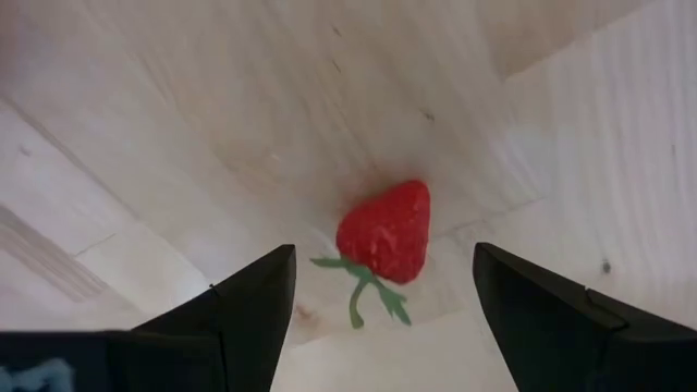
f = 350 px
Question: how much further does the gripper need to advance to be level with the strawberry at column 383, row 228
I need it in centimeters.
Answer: Approximately 0.6 cm

